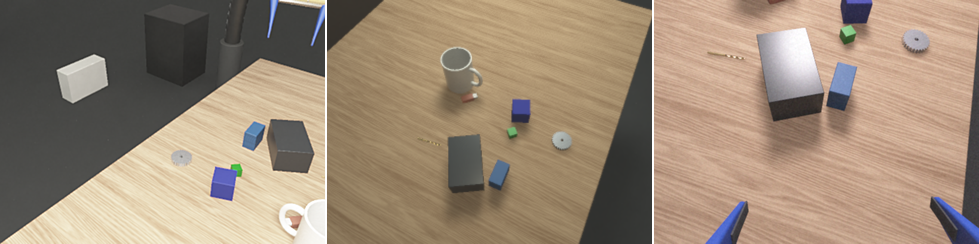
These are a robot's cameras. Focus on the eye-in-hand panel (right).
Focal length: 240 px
depth at the box near (790, 74) (millimeters) = 320
the spot at (776, 192) distance to camera (millimeters) = 314
deeper object, the gear near (915, 41) vs the block near (841, 86) = gear
measured depth of the spot at (891, 82) (millimeters) = 394
